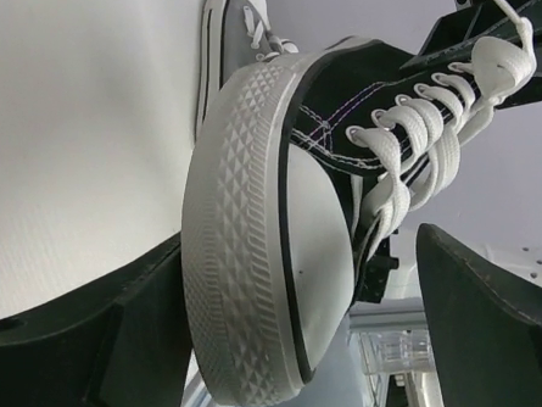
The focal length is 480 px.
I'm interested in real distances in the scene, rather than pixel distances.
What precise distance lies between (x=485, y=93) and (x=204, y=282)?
5.79 inches

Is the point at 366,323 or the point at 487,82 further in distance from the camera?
the point at 366,323

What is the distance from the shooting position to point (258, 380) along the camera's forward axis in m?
0.115

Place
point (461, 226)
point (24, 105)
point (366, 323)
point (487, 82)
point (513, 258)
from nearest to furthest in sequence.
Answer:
point (487, 82)
point (24, 105)
point (513, 258)
point (461, 226)
point (366, 323)

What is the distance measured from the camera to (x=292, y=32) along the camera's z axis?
2.482ft

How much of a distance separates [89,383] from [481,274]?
77 millimetres

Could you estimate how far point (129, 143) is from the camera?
376 millimetres

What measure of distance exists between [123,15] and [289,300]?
347 millimetres

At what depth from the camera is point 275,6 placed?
29.54 inches

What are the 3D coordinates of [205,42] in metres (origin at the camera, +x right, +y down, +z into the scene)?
(-0.069, -0.171, 0.500)

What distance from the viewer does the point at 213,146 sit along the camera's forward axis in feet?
0.429

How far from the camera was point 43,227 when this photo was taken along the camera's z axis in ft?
0.964

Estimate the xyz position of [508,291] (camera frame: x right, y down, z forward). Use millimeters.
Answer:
(45, 17, 88)

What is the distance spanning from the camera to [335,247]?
13.2cm

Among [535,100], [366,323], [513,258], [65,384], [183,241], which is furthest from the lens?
[366,323]

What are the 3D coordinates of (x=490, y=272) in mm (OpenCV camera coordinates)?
(47, 15, 99)

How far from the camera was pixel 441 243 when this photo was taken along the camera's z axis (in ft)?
0.404

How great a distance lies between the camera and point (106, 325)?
8.5 centimetres

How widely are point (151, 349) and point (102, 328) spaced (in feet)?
0.083

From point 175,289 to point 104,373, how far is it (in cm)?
4.0

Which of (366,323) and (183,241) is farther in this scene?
(366,323)

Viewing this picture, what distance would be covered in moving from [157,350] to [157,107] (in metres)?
0.335

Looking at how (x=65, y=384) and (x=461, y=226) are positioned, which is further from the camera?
(x=461, y=226)
